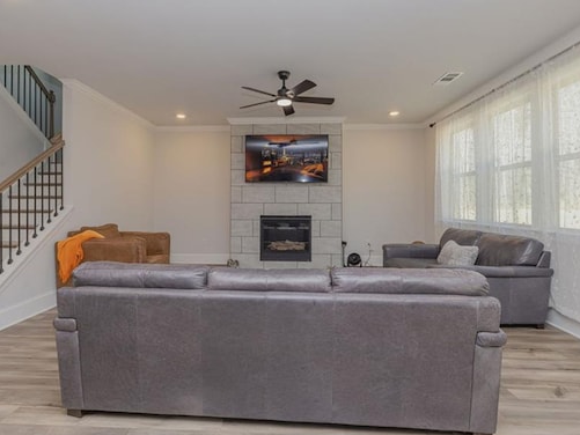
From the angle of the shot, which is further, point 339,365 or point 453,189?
point 453,189

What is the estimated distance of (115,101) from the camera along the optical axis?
530cm

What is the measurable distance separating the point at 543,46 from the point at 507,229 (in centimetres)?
195

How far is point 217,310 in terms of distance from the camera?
1.79 meters

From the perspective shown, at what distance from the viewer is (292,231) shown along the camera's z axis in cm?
655

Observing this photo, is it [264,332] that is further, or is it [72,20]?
[72,20]

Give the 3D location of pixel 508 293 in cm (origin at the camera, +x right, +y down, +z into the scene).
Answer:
(206, 71, 351)

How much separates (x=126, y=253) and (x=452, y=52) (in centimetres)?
402

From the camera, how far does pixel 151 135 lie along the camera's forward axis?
22.6ft

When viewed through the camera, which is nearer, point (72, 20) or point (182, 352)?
point (182, 352)

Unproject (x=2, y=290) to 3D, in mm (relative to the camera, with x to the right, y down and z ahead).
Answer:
(-2741, 701, 3361)

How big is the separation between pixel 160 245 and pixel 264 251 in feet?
6.58

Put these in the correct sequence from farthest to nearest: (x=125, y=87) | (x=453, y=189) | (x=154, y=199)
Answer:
(x=154, y=199) → (x=453, y=189) → (x=125, y=87)

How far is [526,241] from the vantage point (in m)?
3.61

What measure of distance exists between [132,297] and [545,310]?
369 cm

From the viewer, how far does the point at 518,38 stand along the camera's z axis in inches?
135

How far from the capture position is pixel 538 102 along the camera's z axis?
373 centimetres

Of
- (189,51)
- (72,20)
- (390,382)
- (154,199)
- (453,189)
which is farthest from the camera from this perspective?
(154,199)

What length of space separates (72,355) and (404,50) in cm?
374

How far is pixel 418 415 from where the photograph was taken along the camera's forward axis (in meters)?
1.80

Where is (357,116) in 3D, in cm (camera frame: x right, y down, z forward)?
(115, -176, 628)

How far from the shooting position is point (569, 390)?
239 centimetres

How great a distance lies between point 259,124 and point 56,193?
343 centimetres
